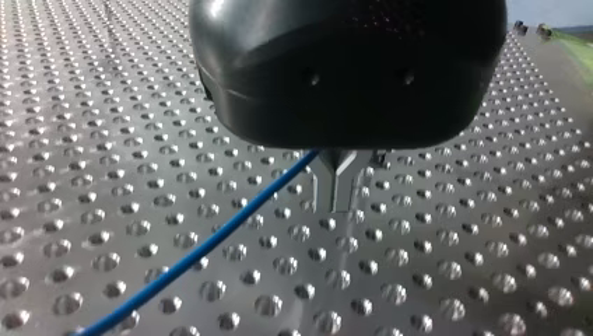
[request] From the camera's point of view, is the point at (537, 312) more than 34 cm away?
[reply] No
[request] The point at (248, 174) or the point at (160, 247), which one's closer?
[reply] point at (160, 247)
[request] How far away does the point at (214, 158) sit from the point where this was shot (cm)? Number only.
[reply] 21.6
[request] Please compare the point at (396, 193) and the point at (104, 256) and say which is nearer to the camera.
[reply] point at (104, 256)
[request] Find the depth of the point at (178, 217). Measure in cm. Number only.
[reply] 17.6
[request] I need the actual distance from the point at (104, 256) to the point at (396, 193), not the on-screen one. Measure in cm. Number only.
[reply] 12.9
